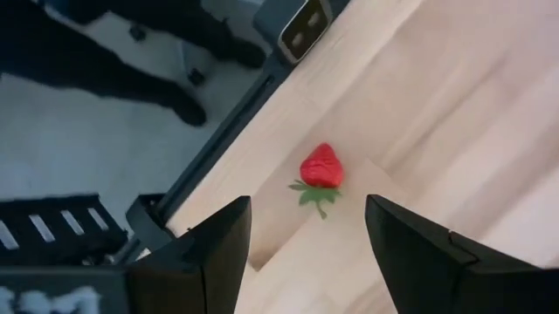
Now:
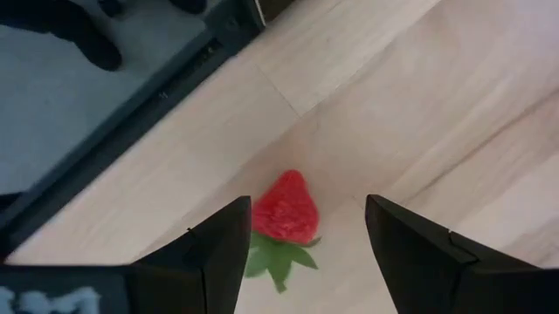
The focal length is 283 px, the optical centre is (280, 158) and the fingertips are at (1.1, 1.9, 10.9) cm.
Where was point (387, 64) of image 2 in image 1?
[376, 69]
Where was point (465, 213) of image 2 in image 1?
[451, 160]
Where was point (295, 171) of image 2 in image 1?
[325, 143]
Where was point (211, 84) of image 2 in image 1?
[270, 103]
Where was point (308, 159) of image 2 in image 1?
[333, 134]
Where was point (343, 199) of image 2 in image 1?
[360, 158]
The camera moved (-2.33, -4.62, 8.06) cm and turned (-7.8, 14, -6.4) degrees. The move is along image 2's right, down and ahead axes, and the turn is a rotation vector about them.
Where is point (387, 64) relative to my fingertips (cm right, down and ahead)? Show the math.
In image 1: (376, 69)
Lens distortion: small
Corrected for the turn = (376, 69) rotated by (7.8, -14, 6.4) degrees = (318, 38)
Parallax in x = 318 − 387 = -69 px
Pixels from centre = 318 − 280 = 38 px
Depth = (focal length × move right − pixels from centre × move ahead) ÷ parallax = (283 × (-2.33) − 38 × 8.06) ÷ (-69) = (-659.39 − 306.28) ÷ (-69) = -965.67 ÷ (-69) = 14.0 cm
Right of the camera = (x − centre x) × depth ÷ focal length = (387 − 280) × 14.0 ÷ 283 = 5.3 cm
Down from the camera = (y − centre y) × depth ÷ focal length = (64 − 158) × 14.0 ÷ 283 = -4.7 cm
Offset = (right, down, depth) − fingertips = (5.3, -4.7, 14.0) − (1.1, 1.9, 10.9) = (4.2, -6.6, 3.1) cm
If I closed now, would that point be between the fingertips? no
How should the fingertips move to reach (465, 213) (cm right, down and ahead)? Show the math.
In image 1: (451, 160)
Lens distortion: small
Corrected for the turn = (451, 160) rotated by (7.8, -14, 6.4) degrees = (369, 137)
Parallax in x = 369 − 465 = -96 px
Pixels from centre = 369 − 280 = 89 px
Depth = (focal length × move right − pixels from centre × move ahead) ÷ parallax = (283 × (-2.33) − 89 × 8.06) ÷ (-96) = (-659.39 − 717.34) ÷ (-96) = -1376.73 ÷ (-96) = 14.3 cm
Right of the camera = (x − centre x) × depth ÷ focal length = (465 − 280) × 14.3 ÷ 283 = 9.3 cm
Down from the camera = (y − centre y) × depth ÷ focal length = (213 − 158) × 14.3 ÷ 283 = 2.8 cm
Offset = (right, down, depth) − fingertips = (9.3, 2.8, 14.3) − (1.1, 1.9, 10.9) = (8.2, 0.9, 3.4) cm
If I closed now, would that point be between the fingertips? no
